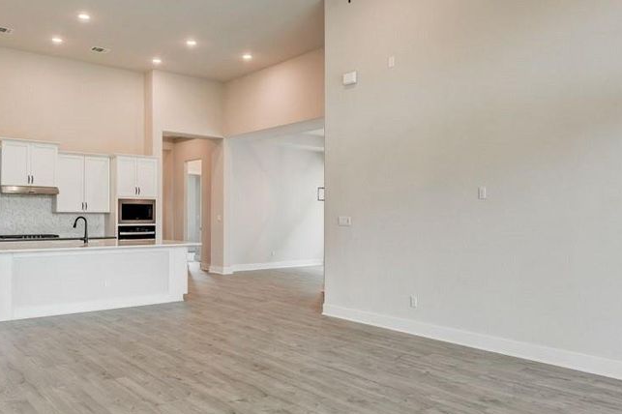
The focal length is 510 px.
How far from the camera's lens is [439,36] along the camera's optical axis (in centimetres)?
516

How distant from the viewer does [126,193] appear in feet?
28.3

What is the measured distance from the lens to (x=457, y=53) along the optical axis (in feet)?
16.5

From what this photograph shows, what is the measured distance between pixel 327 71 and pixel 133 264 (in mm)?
3484

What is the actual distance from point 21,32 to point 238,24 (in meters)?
3.23

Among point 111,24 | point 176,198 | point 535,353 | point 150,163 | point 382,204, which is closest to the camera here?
point 535,353

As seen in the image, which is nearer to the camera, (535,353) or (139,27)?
(535,353)

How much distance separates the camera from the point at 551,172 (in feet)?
14.3

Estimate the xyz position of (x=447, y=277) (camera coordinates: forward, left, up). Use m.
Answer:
(5.05, -1.31, -0.68)

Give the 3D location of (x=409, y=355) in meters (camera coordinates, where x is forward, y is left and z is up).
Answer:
(4.52, -0.85, -1.30)

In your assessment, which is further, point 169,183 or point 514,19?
point 169,183

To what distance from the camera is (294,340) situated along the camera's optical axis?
4.91 m

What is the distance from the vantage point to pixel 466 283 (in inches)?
193

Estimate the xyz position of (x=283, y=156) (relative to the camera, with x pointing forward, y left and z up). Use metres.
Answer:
(11.57, 0.63, 1.15)

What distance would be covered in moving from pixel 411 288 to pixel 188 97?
628 cm

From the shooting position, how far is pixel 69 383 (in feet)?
11.6

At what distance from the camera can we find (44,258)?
5.75 metres

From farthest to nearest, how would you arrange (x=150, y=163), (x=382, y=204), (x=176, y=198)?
(x=176, y=198) → (x=150, y=163) → (x=382, y=204)

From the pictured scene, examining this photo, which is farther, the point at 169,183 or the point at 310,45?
the point at 169,183

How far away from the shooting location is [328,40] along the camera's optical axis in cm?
631

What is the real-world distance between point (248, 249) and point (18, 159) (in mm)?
4840

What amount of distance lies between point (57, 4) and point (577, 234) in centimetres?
641

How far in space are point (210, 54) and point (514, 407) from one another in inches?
280
